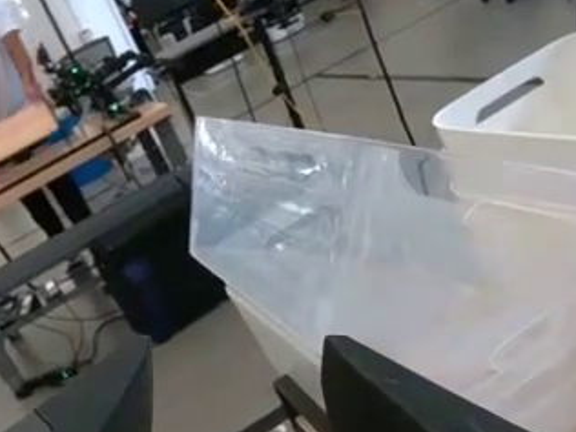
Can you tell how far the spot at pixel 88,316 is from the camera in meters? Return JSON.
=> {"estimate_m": 2.82}
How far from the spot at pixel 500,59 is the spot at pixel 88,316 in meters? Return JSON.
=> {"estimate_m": 2.74}
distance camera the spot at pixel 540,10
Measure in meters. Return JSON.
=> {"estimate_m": 4.21}
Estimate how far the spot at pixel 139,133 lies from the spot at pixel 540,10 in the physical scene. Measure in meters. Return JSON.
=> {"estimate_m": 2.93}
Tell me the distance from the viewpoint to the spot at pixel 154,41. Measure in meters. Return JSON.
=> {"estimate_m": 2.76}
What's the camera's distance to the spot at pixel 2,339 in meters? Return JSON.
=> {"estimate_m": 2.42}
